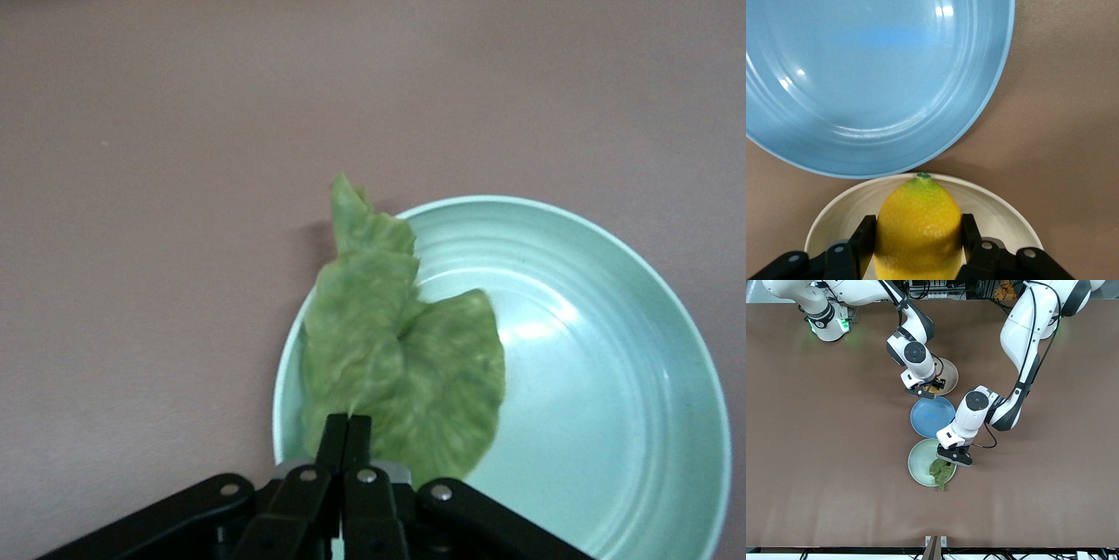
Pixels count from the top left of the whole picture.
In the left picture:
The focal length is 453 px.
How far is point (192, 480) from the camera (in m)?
0.20
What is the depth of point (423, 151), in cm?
24.8
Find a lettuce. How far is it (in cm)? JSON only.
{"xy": [397, 350], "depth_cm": 17.1}
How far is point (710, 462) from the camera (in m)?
0.20
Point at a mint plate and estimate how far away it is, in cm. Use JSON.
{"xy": [607, 385], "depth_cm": 21.5}
